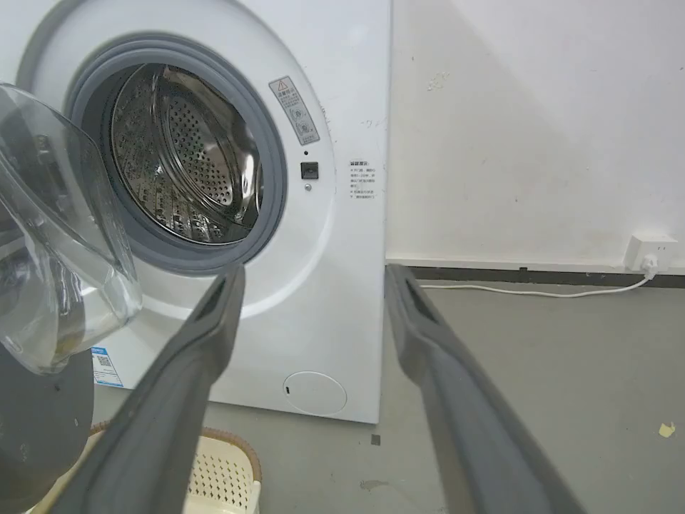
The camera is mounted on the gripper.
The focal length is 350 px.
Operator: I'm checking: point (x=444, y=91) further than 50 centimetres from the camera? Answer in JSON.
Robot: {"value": true}
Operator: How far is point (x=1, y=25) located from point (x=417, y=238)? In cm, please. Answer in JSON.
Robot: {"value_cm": 95.6}
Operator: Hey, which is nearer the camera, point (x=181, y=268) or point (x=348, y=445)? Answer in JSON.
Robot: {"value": "point (x=181, y=268)"}
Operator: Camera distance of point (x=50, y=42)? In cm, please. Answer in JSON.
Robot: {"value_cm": 40.9}
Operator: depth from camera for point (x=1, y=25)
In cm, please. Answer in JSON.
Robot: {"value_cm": 39.1}
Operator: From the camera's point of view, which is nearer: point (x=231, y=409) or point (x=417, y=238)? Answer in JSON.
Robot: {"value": "point (x=231, y=409)"}
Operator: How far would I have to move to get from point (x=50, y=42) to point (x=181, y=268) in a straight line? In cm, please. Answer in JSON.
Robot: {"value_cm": 35.7}
